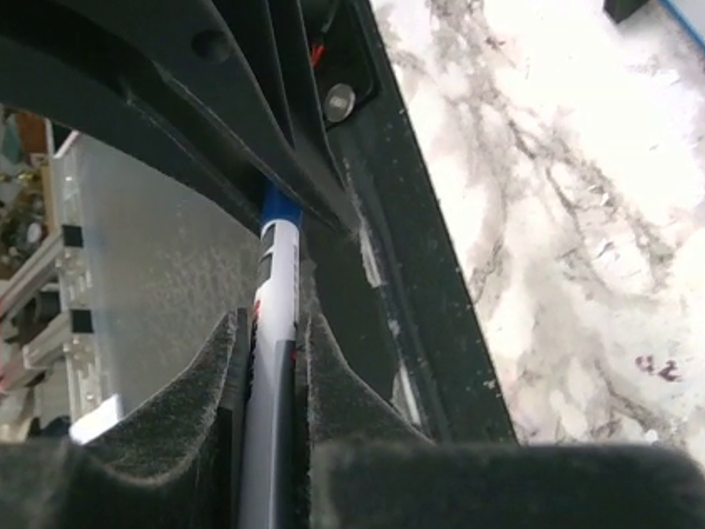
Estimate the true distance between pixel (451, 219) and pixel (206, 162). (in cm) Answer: Roughly 28.4cm.
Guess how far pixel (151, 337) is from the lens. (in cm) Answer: 68.6cm from the camera.
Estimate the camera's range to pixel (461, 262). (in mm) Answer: It's about 425mm away.
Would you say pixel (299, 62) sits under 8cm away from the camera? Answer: nope
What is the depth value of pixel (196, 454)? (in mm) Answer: Depth: 72mm.
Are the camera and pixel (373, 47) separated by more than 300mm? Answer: yep
